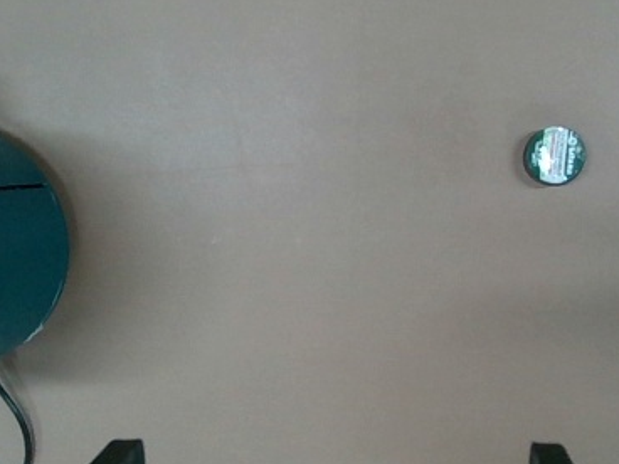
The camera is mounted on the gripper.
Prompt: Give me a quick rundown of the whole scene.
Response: A mostly bare beige-grey surface, with a small round green item with shiny pale markings at the upper right. A big dark teal round object with a dark slot is cut off by the left edge, and a dark cable curves below it. Two black gripper tips poke in along the bottom edge.

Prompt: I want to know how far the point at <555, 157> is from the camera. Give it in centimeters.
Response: approx. 55.9 cm

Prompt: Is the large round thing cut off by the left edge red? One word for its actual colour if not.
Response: Teal.

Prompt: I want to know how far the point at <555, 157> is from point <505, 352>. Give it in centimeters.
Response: approx. 18.8 cm

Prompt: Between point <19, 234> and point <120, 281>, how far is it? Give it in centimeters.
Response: approx. 11.2 cm

